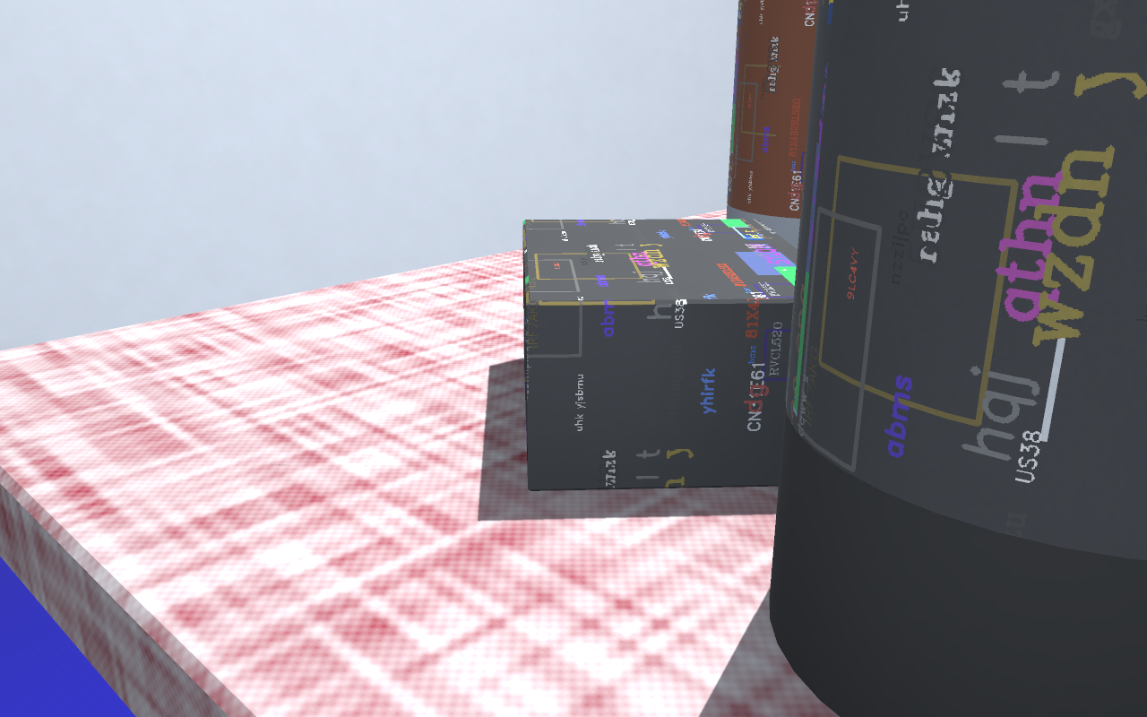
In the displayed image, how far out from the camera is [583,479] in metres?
0.22

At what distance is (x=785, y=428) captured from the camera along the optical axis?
16.2 cm

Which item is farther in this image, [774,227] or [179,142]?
[179,142]

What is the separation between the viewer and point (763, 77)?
32.8 centimetres

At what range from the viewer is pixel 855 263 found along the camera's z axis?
0.13 m

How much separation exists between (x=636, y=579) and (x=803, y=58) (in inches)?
8.04

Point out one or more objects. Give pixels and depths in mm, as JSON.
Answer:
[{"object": "box", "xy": [655, 352], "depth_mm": 211}]

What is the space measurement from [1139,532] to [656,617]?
0.08 meters

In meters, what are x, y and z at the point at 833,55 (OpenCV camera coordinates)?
(0.036, -0.042, 0.133)

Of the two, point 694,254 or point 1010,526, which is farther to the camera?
point 694,254

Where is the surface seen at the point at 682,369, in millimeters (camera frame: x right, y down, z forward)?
(24, 2, 213)

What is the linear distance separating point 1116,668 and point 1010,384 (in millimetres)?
39

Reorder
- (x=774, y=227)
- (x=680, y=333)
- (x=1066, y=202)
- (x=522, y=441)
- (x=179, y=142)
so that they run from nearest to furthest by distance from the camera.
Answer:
(x=1066, y=202) → (x=680, y=333) → (x=522, y=441) → (x=774, y=227) → (x=179, y=142)

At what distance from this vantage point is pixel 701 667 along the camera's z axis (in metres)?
0.16

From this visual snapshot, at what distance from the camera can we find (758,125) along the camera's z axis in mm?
334

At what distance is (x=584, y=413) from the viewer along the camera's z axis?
0.21 meters

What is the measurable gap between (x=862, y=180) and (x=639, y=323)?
86mm

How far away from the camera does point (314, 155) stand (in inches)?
93.33
